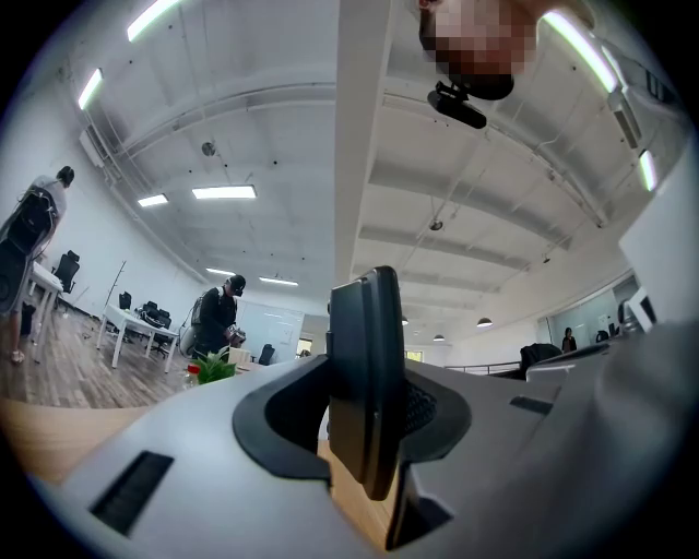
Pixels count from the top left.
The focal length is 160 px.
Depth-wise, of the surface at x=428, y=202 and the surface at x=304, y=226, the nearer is the surface at x=428, y=202.
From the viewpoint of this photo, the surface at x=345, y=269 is 7.1 ft away.
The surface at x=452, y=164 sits 6.6 ft from the camera.
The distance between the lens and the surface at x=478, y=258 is 12.3 ft.
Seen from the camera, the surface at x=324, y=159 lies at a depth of 7.7 ft.
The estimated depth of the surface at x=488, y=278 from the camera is 15.3 ft.
